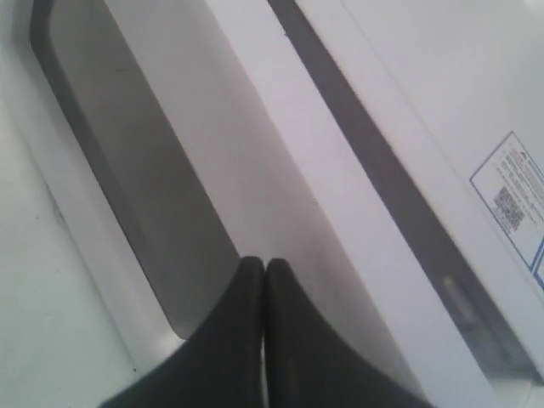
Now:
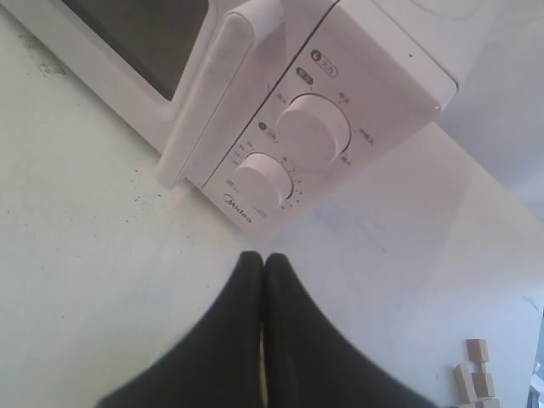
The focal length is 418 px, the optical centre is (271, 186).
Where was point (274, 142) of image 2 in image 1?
out of view
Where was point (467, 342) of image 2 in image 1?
out of view
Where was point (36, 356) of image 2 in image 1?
out of view
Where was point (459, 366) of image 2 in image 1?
out of view
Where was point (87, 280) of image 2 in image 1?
out of view
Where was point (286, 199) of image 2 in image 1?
out of view
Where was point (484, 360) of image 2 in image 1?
out of view
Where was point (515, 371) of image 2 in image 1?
out of view
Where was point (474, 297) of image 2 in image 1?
out of view
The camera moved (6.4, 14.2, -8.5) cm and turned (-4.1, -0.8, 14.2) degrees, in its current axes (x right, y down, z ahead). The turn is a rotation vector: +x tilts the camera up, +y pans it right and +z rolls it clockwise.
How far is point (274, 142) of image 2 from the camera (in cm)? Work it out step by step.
In image 1: out of view, so can't triangulate
Depth by eye ≈ 30.5 cm
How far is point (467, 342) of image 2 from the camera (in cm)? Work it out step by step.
In image 1: out of view, so can't triangulate
Depth by eye ≈ 51.0 cm
